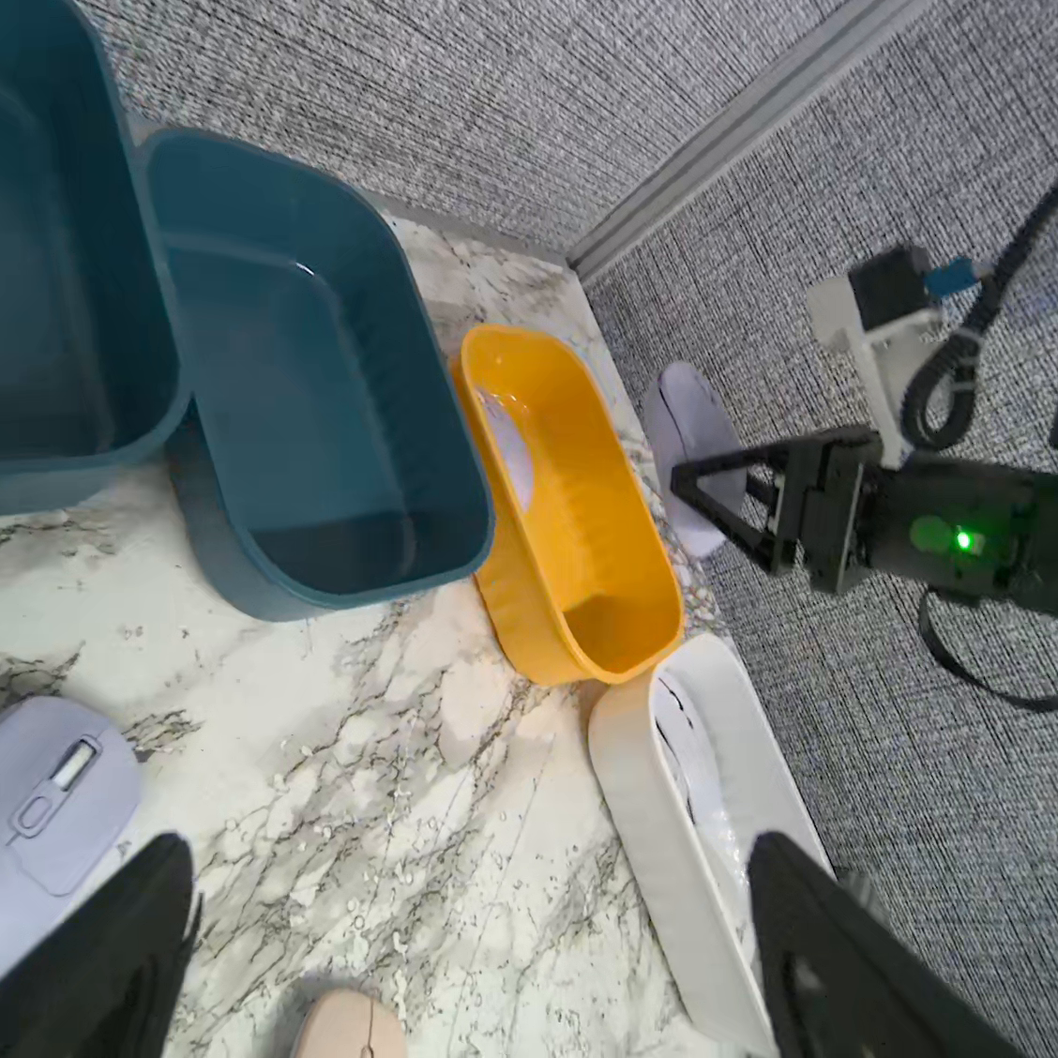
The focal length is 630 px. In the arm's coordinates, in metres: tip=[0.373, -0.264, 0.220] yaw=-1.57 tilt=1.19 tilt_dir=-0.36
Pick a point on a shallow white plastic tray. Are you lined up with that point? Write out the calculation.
Shallow white plastic tray: at (711, 954)
Spot straight below the gripper: (70, 912)
Offset right in the picture ~ 0.343 m
Offset up in the picture ~ -0.012 m
Picture right, in the arm's axes = (cos(yaw), sin(yaw)) = (cos(-1.57), sin(-1.57)) = (0.001, -1.000)
Picture up, in the arm's axes = (-sin(yaw), cos(yaw)) = (1.000, 0.001)
Move = offset right * picture right + offset up * picture up = 0.343 * (0.001, -1.000) + (-0.012) * (1.000, 0.001) = (-0.012, -0.343) m
New position = tip + move = (0.373, -0.264) + (-0.012, -0.343) = (0.361, -0.607) m
Length of the move = sqrt((-0.012)**2 + (-0.343)**2) = 0.343 m
Lined up (within 0.02 m)? 0.343 >= 0.02, so no
